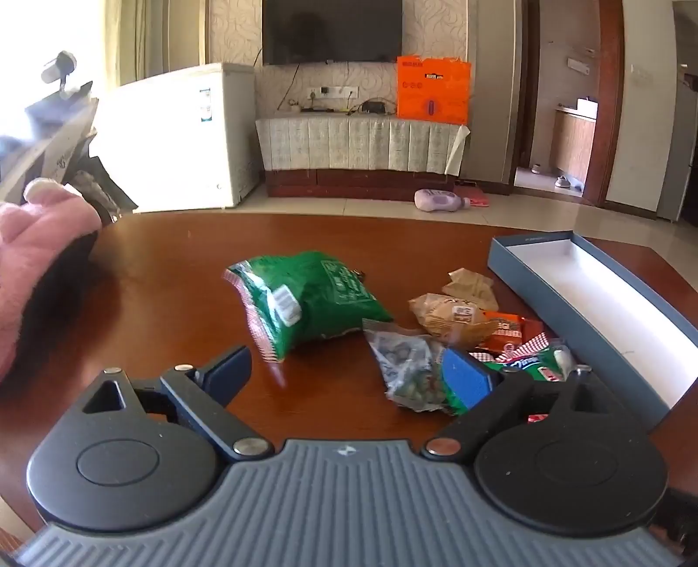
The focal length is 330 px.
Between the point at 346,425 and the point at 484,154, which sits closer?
the point at 346,425

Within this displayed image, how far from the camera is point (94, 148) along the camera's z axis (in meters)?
1.63

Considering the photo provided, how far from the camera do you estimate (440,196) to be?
5.992 feet

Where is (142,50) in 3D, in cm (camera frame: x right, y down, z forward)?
(-157.7, -168.3, 167.5)

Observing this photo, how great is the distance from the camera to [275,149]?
6.226 feet

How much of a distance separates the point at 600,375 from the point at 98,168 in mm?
1460

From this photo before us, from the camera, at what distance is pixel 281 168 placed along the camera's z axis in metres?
1.97

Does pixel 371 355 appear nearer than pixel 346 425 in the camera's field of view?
No

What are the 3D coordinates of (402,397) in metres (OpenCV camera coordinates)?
(0.038, 0.090, 0.216)

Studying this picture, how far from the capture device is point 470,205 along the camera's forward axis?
1898mm

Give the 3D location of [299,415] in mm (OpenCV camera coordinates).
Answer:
(-39, 112, 232)

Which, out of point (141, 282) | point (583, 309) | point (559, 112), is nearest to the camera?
point (583, 309)

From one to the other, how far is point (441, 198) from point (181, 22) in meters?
2.44

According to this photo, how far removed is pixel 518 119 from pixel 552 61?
1829 mm

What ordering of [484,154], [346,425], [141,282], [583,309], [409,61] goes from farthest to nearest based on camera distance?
[484,154] > [409,61] > [141,282] > [583,309] > [346,425]

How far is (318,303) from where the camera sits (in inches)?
10.70

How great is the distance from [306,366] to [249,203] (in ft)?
6.16

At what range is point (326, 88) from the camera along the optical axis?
2.05m

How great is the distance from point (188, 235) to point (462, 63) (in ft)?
5.57

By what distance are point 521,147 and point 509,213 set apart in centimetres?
197.2

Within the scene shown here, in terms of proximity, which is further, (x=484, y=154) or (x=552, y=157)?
(x=552, y=157)

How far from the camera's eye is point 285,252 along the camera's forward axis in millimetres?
454

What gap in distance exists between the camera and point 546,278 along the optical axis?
380mm
